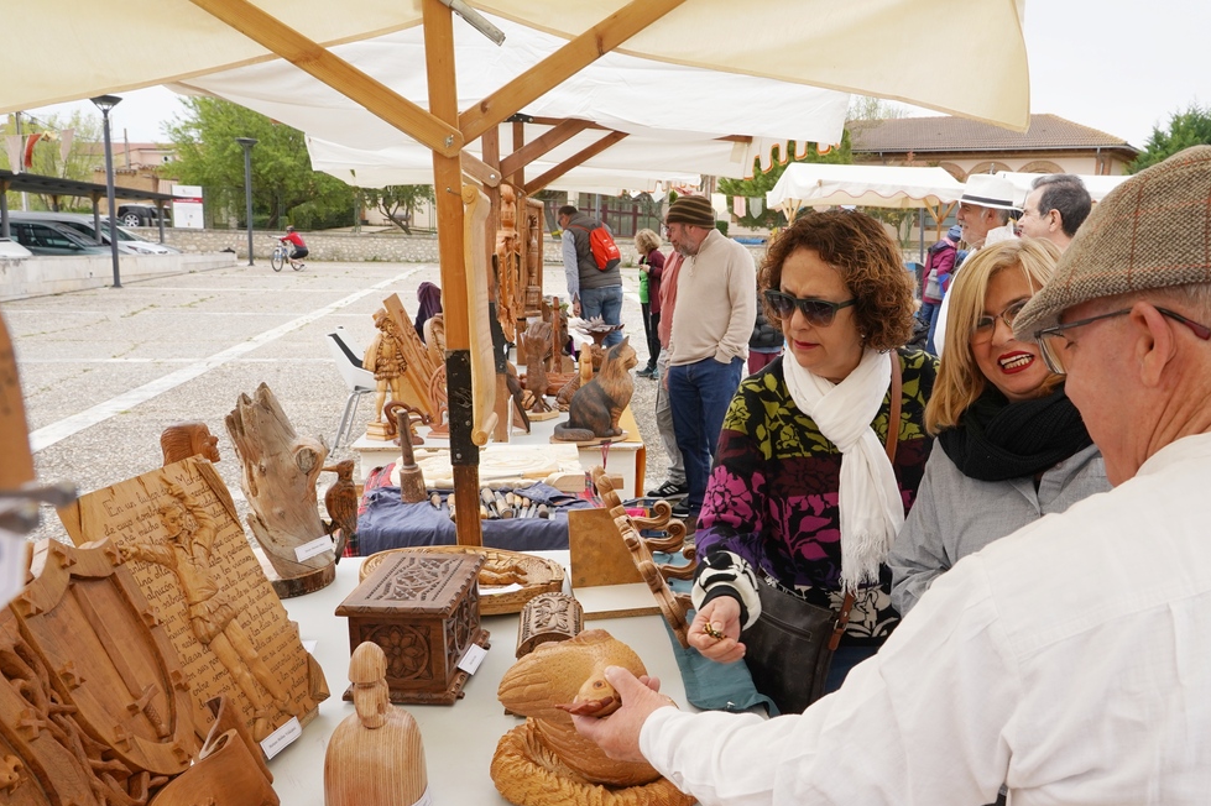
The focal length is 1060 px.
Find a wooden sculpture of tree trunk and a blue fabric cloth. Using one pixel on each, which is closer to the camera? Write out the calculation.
Wooden sculpture of tree trunk: at (282, 493), depth ≈ 191.8 cm
Blue fabric cloth: at (442, 528), depth ≈ 259.6 cm
Compare the depths: 191.8 < 259.6
Closer: wooden sculpture of tree trunk
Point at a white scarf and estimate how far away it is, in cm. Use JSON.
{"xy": [857, 459], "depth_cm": 168.9}
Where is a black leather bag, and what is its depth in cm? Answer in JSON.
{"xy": [800, 622], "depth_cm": 165.3}
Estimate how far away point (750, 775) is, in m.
0.974
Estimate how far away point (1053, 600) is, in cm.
83.2
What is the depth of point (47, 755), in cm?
104.6
